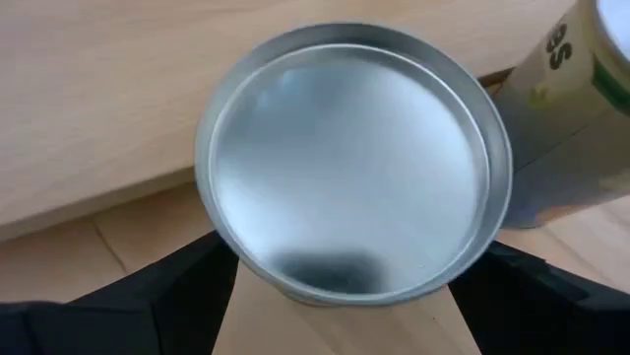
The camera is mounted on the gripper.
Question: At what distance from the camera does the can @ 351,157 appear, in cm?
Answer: Maybe 8.2 cm.

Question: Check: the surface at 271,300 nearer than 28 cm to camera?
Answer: yes

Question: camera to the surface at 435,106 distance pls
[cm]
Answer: It's 8.6 cm away.

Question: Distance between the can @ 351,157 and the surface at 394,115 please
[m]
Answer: Close to 0.017 m.

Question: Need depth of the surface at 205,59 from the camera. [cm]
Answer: 14.9 cm, roughly.

